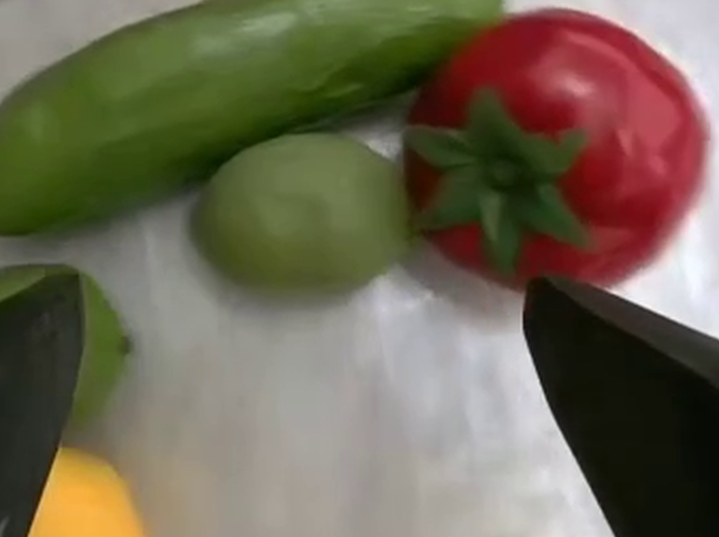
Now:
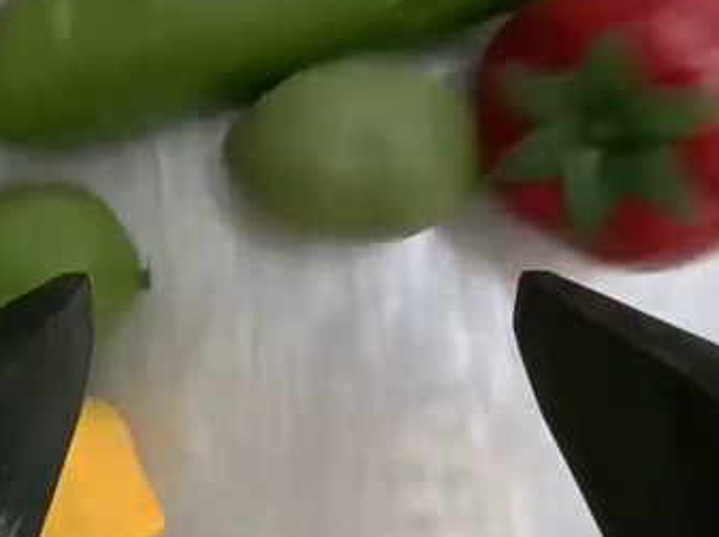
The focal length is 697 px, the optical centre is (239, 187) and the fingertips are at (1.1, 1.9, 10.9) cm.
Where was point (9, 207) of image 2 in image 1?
[9, 282]
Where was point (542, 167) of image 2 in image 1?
[456, 213]
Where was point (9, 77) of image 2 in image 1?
[4, 176]
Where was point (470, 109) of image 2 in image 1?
[402, 167]
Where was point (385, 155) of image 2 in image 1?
[322, 212]
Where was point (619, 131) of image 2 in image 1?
[514, 173]
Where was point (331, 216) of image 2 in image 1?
[290, 273]
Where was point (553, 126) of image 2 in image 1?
[459, 175]
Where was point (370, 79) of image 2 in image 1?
[304, 148]
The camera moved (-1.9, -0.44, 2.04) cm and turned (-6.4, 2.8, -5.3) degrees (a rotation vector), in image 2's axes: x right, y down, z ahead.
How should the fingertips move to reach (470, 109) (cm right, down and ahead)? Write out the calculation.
Match in image 1: (402, 167)
Lens distortion: small
With the camera's turn undone = (402, 167) rotated by (6.4, -2.8, 5.3) degrees = (372, 103)
Parallax in x = 372 - 470 = -98 px
Pixels from centre = 372 - 239 = 133 px
Depth = (focal length · move right - pixels from centre · move ahead) / parallax = (697 · (-1.9) - 133 · 2.04) / (-98) = (-1324.3 - 271.32) / (-98) = -1595.62 / (-98) = 16.3 cm
Right of the camera = (x - centre x) · depth / focal length = (470 - 239) · 16.3 / 697 = 5.4 cm
Down from the camera = (y - centre y) · depth / focal length = (109 - 187) · 16.3 / 697 = -1.8 cm
Offset = (right, down, depth) - fingertips = (5.4, -1.8, 16.3) - (1.1, 1.9, 10.9) = (4.3, -3.7, 5.4) cm
If I closed now, would that point be between the fingertips? no
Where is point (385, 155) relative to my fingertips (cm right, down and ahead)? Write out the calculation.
Match in image 1: (322, 212)
Lens distortion: small
With the camera's turn undone = (322, 212) rotated by (6.4, -2.8, 5.3) degrees = (289, 140)
Parallax in x = 289 - 385 = -96 px
Pixels from centre = 289 - 239 = 50 px
Depth = (focal length · move right - pixels from centre · move ahead) / parallax = (697 · (-1.9) - 50 · 2.04) / (-96) = (-1324.3 - 102) / (-96) = -1426.3 / (-96) = 14.9 cm
Right of the camera = (x - centre x) · depth / focal length = (385 - 239) · 14.9 / 697 = 3.1 cm
Down from the camera = (y - centre y) · depth / focal length = (155 - 187) · 14.9 / 697 = -0.7 cm
Offset = (right, down, depth) - fingertips = (3.1, -0.7, 14.9) - (1.1, 1.9, 10.9) = (2.0, -2.6, 4.0) cm
If I closed now, would that point be between the fingertips? no
